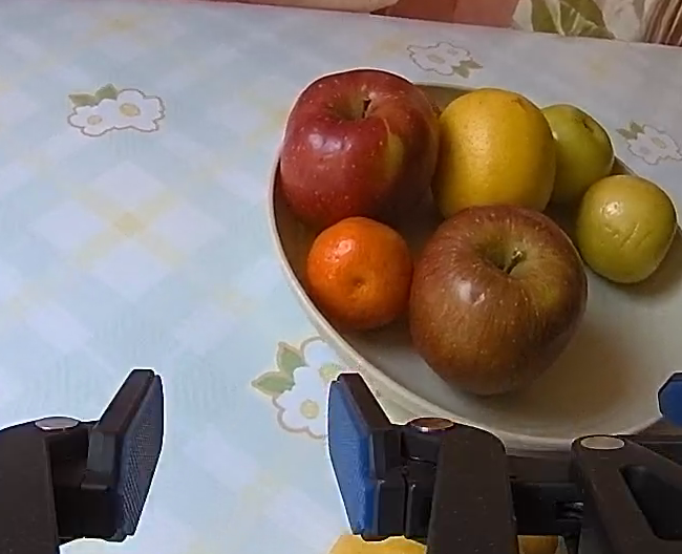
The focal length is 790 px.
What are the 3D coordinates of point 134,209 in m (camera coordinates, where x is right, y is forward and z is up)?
(-0.084, 0.312, 0.027)

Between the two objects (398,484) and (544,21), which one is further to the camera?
(544,21)

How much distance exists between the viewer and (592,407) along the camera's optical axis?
296mm

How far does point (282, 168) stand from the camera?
0.30 meters

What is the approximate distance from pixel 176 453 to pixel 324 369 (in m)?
0.06

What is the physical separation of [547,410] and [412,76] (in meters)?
0.22

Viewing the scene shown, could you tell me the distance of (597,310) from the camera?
0.34m

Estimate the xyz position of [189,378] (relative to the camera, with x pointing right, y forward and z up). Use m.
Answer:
(-0.052, 0.267, -0.035)

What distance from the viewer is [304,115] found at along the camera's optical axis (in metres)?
0.29

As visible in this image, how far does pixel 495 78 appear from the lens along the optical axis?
0.45 meters

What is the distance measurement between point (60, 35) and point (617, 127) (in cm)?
32.6

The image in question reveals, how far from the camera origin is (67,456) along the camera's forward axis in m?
0.10

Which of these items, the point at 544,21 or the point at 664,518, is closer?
the point at 664,518

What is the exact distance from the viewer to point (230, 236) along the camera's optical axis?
1.032 ft

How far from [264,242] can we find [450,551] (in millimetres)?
248

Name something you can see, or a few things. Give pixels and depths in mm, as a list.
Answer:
- beige plate (656,356): 317 mm

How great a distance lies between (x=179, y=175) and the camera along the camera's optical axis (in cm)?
33.1

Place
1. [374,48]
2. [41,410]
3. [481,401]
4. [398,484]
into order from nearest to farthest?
[398,484] → [41,410] → [481,401] → [374,48]
